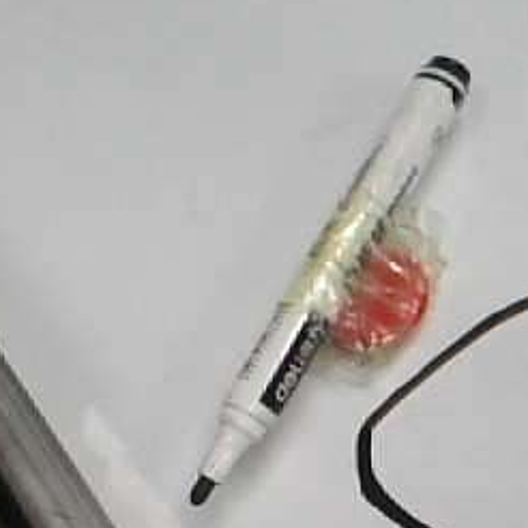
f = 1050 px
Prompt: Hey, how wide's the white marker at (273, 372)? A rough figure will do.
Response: Maybe 15 mm.

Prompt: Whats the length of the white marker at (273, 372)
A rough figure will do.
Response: About 142 mm, I think.

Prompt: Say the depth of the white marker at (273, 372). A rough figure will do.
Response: Estimated at 273 mm.

